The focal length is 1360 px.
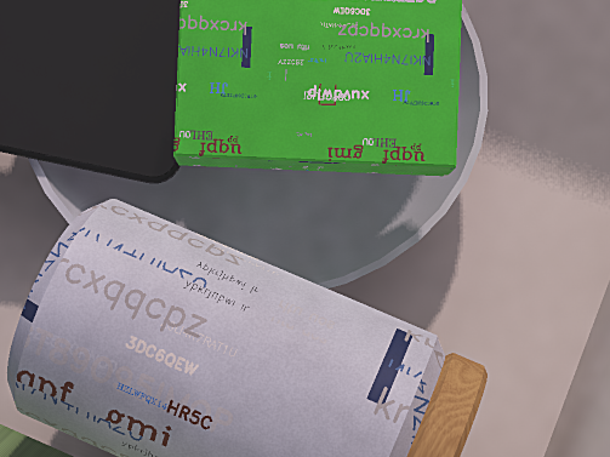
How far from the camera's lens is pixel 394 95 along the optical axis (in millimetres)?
455

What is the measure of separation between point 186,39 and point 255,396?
0.408 ft

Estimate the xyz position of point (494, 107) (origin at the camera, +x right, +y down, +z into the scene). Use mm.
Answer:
(80, -52, 581)

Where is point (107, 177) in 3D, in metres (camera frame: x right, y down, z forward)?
(-0.080, -0.020, 0.545)

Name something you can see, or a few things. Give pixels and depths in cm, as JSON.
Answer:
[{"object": "jar", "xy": [244, 382], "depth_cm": 41.5}, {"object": "box", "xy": [318, 60], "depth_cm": 45.6}]

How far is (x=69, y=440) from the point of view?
513 millimetres

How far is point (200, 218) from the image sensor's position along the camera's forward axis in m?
0.549

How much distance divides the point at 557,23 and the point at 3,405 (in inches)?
11.34

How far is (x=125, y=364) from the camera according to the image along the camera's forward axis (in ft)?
1.374

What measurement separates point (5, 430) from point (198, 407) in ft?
0.337

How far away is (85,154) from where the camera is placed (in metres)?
0.509

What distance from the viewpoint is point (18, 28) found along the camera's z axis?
51.1cm

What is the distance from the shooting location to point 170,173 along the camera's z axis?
0.511 m

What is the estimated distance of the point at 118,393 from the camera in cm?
42.1
